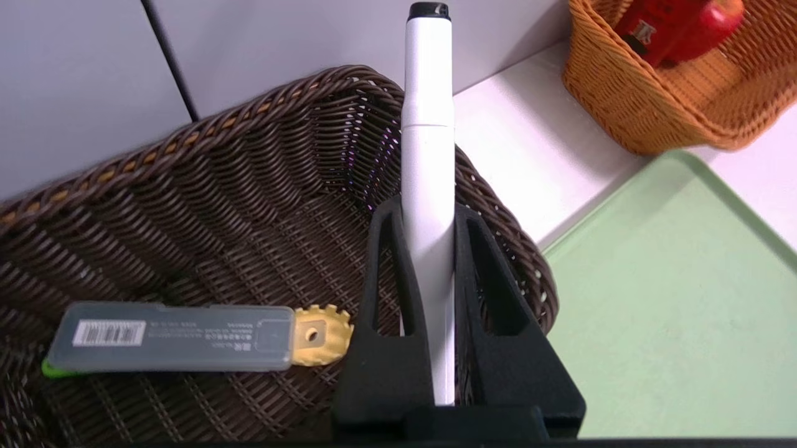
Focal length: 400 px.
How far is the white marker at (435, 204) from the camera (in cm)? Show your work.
True span ~ 2.0 cm
Opposite edges: (401, 204), (454, 204)
Apparent span = 454 - 401 = 53 px
Depth = focal length * true span / apparent span = 400 * 2.0 / 53 = 15.1 cm
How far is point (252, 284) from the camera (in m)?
0.283
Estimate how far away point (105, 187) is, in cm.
19.5
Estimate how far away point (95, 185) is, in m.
0.193
